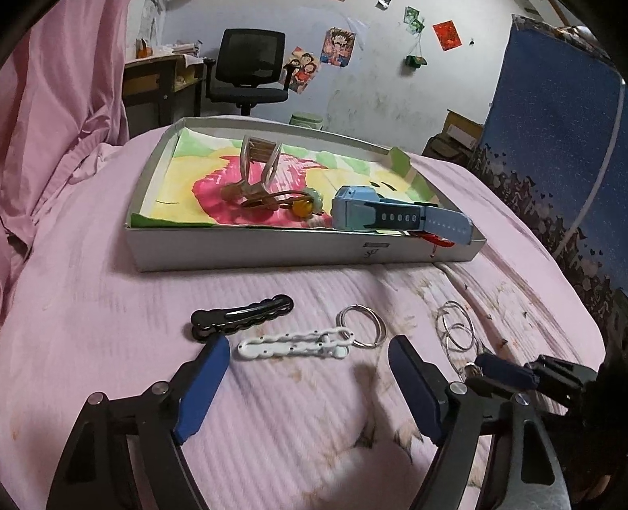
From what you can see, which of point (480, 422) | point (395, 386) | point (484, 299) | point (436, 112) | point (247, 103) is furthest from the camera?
point (436, 112)

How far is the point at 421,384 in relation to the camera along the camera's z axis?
7.3 centimetres

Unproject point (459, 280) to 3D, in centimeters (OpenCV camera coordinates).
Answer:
(14.4, 2.2, 21.4)

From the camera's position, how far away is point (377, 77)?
1789 mm

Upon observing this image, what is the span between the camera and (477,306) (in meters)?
0.19

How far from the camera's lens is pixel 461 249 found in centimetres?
23.2

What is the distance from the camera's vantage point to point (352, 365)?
116 mm

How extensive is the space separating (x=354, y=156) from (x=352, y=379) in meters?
0.37

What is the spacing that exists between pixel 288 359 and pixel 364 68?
2.40m

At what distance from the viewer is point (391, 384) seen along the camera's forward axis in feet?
0.36

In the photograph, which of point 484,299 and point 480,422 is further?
point 484,299

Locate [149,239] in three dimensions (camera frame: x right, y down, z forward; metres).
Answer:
(-0.090, -0.010, 0.115)

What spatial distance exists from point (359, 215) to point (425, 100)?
269.2 cm

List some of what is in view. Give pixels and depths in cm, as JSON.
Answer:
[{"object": "box", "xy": [249, 254], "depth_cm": 14.7}]

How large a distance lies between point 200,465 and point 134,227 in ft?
0.39

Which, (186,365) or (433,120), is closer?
(186,365)

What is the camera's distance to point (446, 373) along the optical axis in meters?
0.13

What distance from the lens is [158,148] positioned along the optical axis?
0.19 metres
